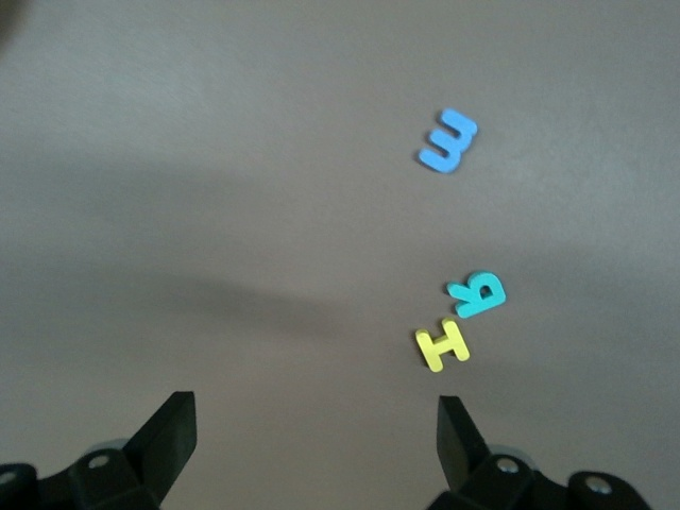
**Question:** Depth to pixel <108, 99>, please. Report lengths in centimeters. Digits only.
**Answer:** 26.8

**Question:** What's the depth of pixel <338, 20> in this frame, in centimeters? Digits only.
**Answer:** 25.3

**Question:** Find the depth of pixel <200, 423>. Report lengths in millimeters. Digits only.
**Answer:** 313

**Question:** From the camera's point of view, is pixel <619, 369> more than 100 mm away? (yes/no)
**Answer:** yes

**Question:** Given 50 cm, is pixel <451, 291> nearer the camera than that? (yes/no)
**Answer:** yes

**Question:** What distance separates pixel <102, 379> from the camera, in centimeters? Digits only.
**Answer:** 30.9

